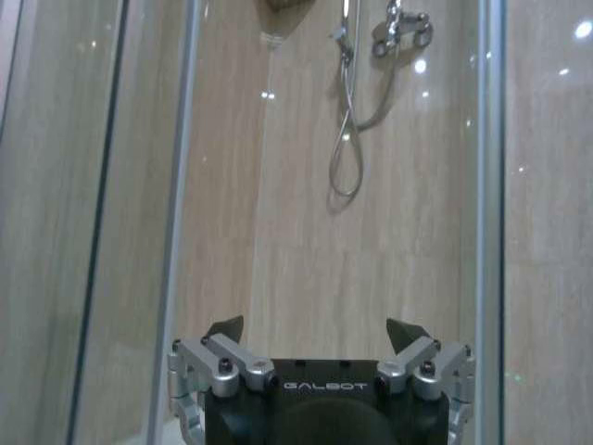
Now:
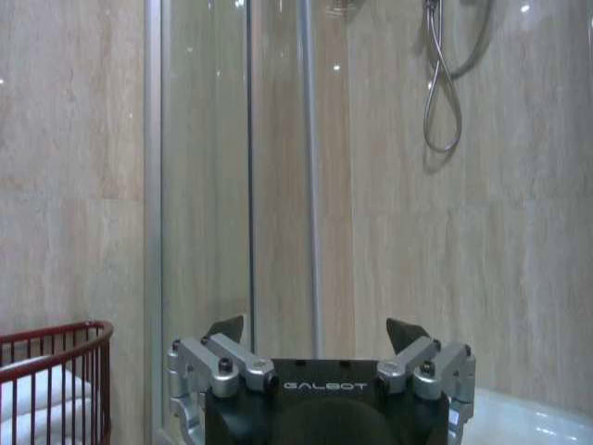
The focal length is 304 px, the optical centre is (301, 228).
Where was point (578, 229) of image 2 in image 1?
[444, 288]
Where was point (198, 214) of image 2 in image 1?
[58, 209]
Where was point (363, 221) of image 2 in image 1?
[266, 248]
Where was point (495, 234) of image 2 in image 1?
[381, 281]
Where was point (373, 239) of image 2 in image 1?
[274, 269]
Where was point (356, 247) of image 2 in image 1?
[255, 275]
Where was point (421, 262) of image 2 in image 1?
[316, 299]
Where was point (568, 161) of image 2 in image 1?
[441, 227]
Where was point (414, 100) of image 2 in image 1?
[324, 141]
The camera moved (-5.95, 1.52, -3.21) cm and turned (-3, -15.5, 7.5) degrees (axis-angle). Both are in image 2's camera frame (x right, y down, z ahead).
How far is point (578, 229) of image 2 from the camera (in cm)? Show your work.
Same point in image 1: (444, 288)
Lens distortion: small, but non-square pixels can throw off triangulation
Estimated depth: about 78.0 cm
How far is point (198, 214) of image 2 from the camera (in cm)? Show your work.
Same point in image 1: (58, 209)
Lens distortion: small
Without the rotation = (58, 209) rotated by (3, 15.5, -7.5) degrees = (169, 219)
Parallax in x = 169 - 198 = -29 px
Pixels from centre = 169 - 301 = -132 px
Depth = (focal length * move right - pixels from centre * move ahead) / parallax = (304 * (-5.95) - (-132) * (-3.21)) / (-29) = (-1808.8 - 423.72) / (-29) = -2232.52 / (-29) = 77.0 cm
